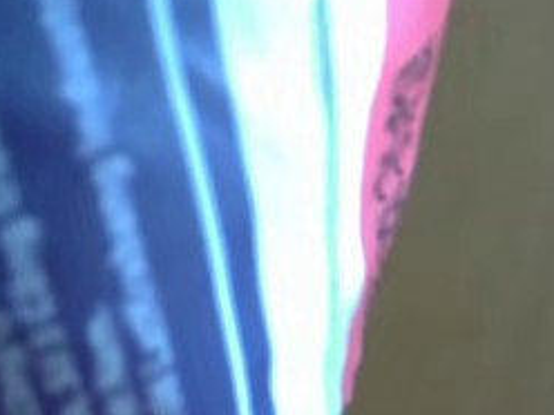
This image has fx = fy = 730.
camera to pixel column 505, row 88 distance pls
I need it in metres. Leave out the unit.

0.270

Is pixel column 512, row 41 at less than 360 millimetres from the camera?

yes

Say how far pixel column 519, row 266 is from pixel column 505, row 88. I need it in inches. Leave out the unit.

4.3

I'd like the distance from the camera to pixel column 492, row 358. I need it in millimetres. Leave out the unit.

410

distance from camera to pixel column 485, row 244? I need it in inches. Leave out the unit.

13.3

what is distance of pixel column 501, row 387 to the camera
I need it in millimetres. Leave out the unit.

433

